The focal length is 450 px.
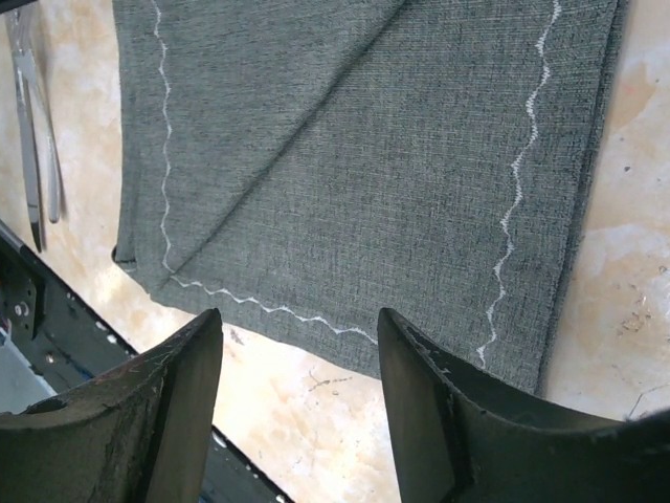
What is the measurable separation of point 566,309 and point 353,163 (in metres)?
0.110

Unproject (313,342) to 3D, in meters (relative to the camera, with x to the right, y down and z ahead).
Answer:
(-0.012, 0.049, 0.247)

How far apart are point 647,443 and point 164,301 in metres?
0.298

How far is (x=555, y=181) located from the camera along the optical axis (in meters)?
0.173

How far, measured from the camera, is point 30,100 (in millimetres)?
351

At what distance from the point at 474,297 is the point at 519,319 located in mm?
20

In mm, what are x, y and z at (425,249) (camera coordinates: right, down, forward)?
(40, -1, 205)

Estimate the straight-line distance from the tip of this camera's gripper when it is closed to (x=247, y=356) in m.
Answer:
0.150

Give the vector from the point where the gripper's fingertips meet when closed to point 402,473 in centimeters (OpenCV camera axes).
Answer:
(2.8, 3.2, -3.8)

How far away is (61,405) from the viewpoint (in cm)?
7.0

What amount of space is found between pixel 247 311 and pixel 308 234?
0.067 metres

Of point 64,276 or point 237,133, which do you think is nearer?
point 237,133

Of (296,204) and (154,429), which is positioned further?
(296,204)

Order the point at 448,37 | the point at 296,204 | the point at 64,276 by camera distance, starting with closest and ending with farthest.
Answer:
the point at 448,37 → the point at 296,204 → the point at 64,276

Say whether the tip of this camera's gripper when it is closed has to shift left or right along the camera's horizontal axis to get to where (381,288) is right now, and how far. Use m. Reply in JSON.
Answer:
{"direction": "right", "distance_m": 0.034}

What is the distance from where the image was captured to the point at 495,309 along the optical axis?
0.194 m

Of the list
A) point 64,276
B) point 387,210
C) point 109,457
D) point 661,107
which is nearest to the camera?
point 109,457

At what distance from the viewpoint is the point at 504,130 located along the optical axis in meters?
0.180

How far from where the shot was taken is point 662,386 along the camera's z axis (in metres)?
0.173

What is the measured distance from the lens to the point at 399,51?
19.1 centimetres

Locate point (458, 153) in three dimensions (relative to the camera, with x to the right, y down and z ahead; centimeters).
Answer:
(5.1, -4.0, 19.0)

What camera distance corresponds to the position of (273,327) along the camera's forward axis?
0.260 m

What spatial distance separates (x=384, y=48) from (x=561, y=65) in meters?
0.069

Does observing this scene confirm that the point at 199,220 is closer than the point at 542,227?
No

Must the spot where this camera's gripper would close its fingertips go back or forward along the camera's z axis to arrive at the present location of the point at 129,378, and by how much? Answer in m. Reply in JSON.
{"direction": "back", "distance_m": 0.064}

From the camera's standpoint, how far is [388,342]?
0.420ft

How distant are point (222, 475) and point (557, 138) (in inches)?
11.79
